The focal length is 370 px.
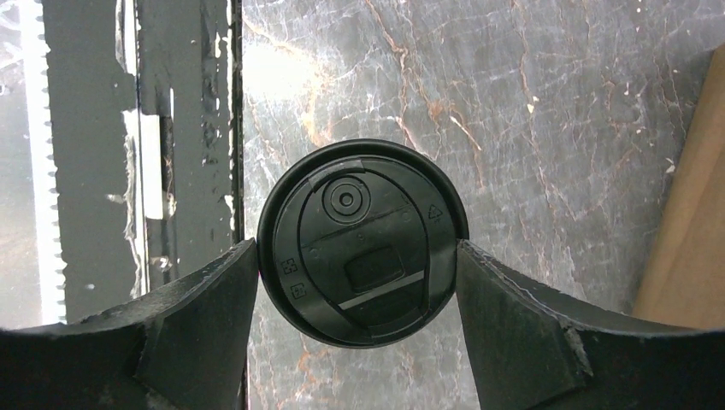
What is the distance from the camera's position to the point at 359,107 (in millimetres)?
261

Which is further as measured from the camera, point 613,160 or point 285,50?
point 613,160

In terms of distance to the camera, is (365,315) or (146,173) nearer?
(365,315)

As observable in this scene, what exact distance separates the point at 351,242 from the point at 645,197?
272 millimetres

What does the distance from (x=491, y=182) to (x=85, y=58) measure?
28.8 cm

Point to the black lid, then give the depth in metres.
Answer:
[377, 277], 0.151 metres

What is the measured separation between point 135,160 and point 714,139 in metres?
0.398

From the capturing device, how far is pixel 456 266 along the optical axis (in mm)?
152

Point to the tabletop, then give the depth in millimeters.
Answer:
[530, 128], 276 millimeters

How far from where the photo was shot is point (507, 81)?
271 mm

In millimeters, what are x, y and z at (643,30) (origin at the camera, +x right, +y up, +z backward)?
(214, 134, -278)

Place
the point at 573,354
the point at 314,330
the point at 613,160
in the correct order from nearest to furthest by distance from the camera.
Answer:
the point at 573,354 → the point at 314,330 → the point at 613,160

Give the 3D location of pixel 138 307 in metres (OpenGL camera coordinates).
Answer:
(-0.053, -0.024, -0.087)

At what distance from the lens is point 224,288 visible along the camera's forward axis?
0.101m

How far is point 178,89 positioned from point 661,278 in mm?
377

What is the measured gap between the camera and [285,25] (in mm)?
250

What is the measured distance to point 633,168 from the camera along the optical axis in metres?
0.288

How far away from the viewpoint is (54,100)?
0.236 metres

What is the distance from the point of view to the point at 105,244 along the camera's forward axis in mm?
247
